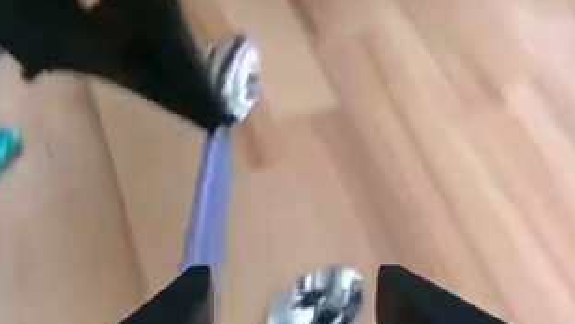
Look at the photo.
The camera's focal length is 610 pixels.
What's the depth to the spot at pixel (492, 41)?
[1] 73 centimetres
[2] 40 centimetres
-> [2]
Depth estimate for the spot at pixel (56, 129), please.
[1] 33 centimetres
[2] 16 centimetres
-> [1]
For the spot at pixel (157, 192) and the spot at pixel (414, 8), whose distance to the camera is larger?
[1] the spot at pixel (414, 8)
[2] the spot at pixel (157, 192)
-> [1]
Work out how far the spot at pixel (214, 103) is from the camera's viewpoint.
[1] 14 centimetres
[2] 24 centimetres
-> [2]
Please tell me the depth of the spot at pixel (293, 179) as seen from the camera.
[1] 33 centimetres
[2] 61 centimetres
[3] 18 centimetres
-> [1]
Quick one: depth of the spot at pixel (248, 321)?
[1] 15 centimetres
[2] 28 centimetres
[3] 8 centimetres
-> [2]
